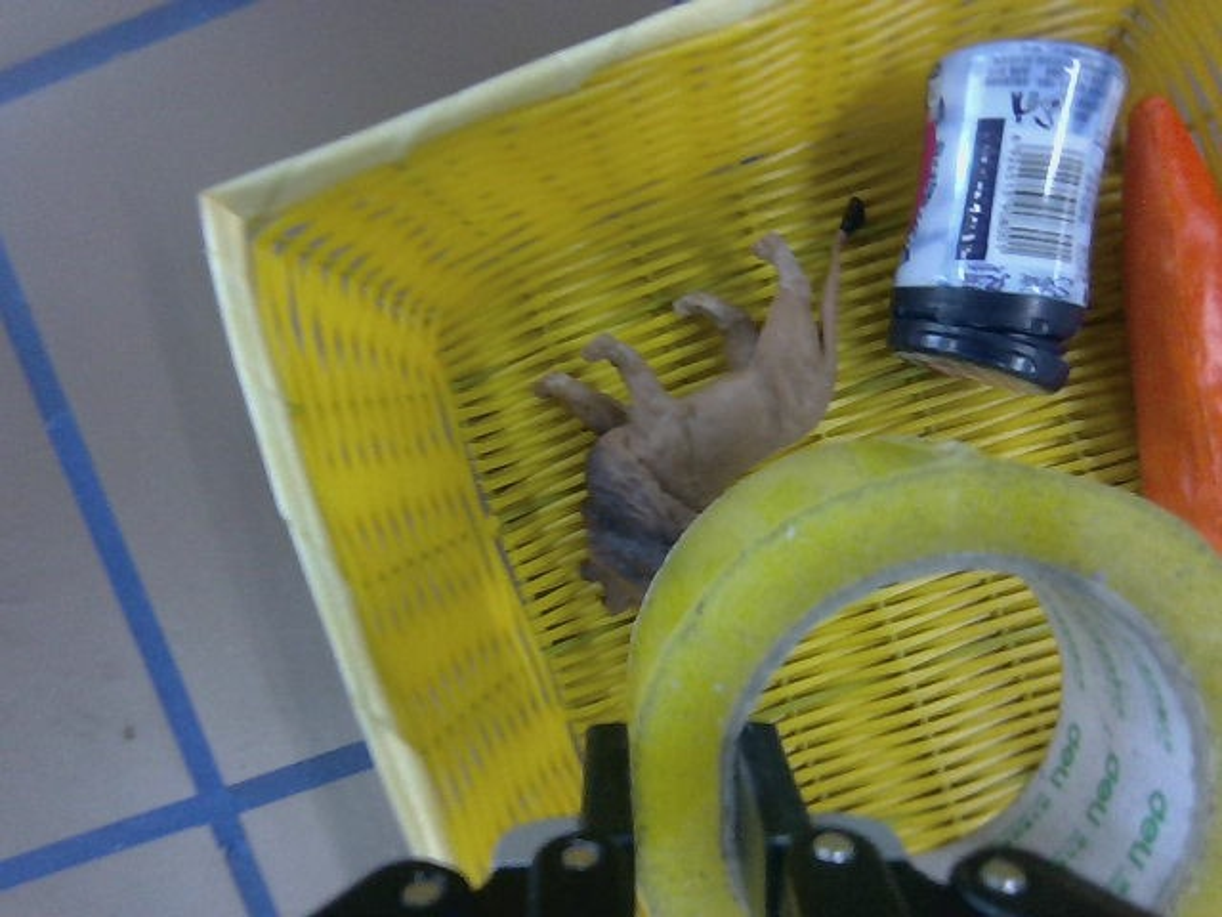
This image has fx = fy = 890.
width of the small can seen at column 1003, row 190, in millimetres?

43 mm

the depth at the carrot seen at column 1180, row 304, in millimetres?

239 mm

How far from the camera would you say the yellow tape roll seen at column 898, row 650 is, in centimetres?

27.6 cm

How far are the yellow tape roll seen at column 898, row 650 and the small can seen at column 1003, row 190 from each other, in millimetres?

138 mm

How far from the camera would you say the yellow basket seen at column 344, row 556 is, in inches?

8.8 in

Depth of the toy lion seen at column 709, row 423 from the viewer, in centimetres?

24.2 cm

